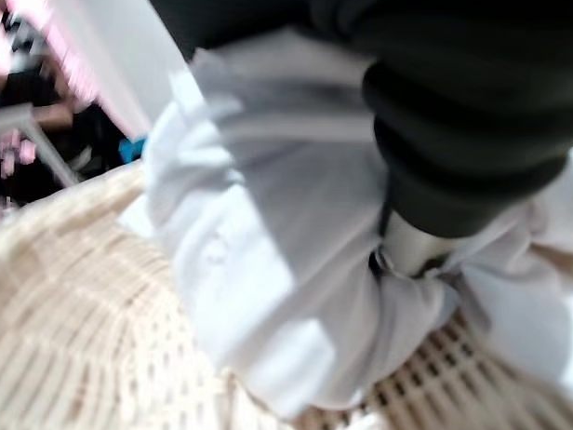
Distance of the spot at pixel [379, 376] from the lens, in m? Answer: 0.10m, roughly.
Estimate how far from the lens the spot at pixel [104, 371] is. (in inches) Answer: Depth: 7in.
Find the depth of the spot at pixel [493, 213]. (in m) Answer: I'd say 0.07m.
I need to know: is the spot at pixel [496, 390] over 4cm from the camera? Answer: Yes.
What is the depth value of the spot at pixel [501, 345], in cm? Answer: Its depth is about 10cm.
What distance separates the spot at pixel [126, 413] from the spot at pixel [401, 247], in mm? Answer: My estimate is 164mm.
